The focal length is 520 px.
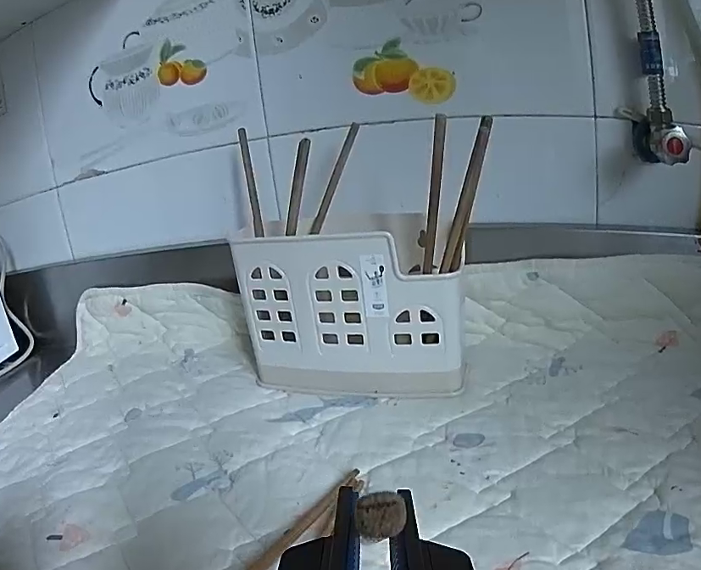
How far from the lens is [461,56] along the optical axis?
1.515 ft

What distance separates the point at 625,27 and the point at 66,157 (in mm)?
668

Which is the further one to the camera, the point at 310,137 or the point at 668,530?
the point at 310,137

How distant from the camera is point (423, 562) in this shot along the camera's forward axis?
86 mm

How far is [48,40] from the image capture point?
1.838 feet

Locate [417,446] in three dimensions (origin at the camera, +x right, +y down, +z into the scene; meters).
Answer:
(0.048, 0.116, 0.362)

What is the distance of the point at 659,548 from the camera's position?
0.749 feet

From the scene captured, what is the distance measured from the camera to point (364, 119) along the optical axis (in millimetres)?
509

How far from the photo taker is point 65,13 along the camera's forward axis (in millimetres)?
541

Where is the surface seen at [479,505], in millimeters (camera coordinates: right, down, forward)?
(80, 135, 295)

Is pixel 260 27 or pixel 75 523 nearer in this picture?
pixel 75 523

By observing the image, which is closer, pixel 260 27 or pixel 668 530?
pixel 668 530

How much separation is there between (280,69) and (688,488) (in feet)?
1.697

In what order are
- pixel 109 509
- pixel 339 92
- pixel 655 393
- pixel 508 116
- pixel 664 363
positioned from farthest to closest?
1. pixel 339 92
2. pixel 508 116
3. pixel 664 363
4. pixel 655 393
5. pixel 109 509

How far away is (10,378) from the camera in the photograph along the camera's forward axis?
62.4 centimetres

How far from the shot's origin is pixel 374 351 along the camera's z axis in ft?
1.404

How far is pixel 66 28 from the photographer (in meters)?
0.549

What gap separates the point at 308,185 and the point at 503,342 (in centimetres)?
25.7

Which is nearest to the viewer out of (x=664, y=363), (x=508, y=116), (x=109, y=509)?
(x=109, y=509)

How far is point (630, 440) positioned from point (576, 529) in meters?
0.102

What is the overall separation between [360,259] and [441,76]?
21.3 centimetres

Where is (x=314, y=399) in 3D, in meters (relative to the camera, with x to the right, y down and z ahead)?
(-0.032, 0.098, 0.444)

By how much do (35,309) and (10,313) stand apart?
0.137ft
